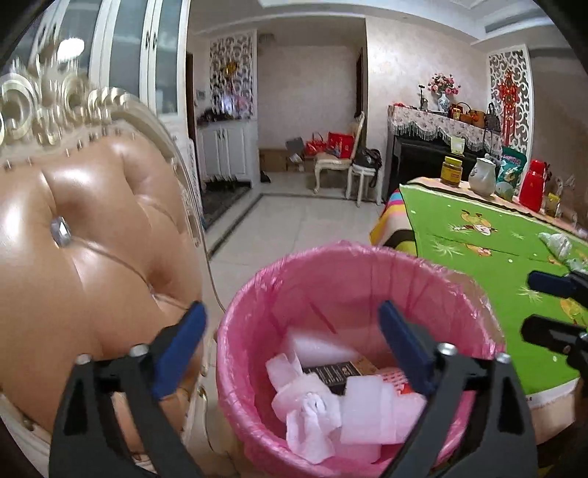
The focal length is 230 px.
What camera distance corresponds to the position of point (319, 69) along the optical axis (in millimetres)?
2985

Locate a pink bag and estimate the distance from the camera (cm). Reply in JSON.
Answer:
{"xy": [331, 268], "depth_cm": 25.3}

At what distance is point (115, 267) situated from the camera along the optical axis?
0.155 m

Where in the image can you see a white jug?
(483, 177)

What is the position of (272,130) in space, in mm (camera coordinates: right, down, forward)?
(-378, -2020, 3751)

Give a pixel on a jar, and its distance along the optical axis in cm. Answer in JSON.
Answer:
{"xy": [451, 171], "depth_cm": 69.1}

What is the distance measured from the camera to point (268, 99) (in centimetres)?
345.9

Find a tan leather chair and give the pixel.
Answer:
(92, 239)

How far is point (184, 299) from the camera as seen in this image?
0.282 m

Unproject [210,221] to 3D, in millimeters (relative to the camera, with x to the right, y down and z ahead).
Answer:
(-836, -213, 2186)

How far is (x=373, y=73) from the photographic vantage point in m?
2.041

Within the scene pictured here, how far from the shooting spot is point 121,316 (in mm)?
144

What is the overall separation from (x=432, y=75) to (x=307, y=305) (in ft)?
10.336

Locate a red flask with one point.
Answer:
[533, 186]

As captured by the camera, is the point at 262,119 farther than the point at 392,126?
Yes

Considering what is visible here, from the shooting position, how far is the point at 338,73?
296.2cm

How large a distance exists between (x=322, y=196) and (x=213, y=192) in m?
1.499

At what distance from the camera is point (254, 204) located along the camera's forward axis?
2.601 m

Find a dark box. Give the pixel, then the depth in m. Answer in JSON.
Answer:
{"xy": [338, 371], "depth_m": 0.223}

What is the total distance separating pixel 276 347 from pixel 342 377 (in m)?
0.086

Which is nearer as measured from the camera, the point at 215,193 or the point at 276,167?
the point at 215,193

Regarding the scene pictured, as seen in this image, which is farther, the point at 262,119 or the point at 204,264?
the point at 262,119

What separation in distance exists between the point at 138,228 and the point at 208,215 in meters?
2.256
